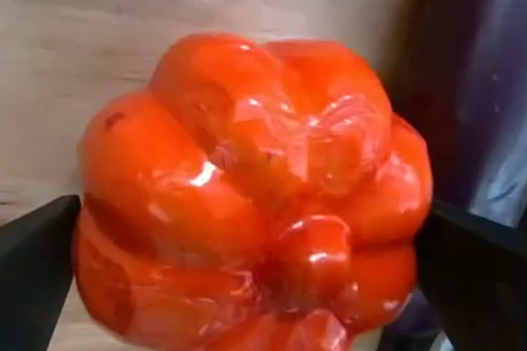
**in the picture, is the orange-red pepper at column 253, row 205 down or up relative to the purple eggplant at column 518, row 57?
1: down 2: up**
1

**Across the image, toward the orange-red pepper at column 253, row 205, which way does the purple eggplant at column 518, row 57 need to go? Left or right?
1: right 2: left**
2

**Does moving the orange-red pepper at column 253, row 205 to where the purple eggplant at column 518, row 57 is mean moving it farther from the camera or closer to the camera?
1: farther 2: closer**
1

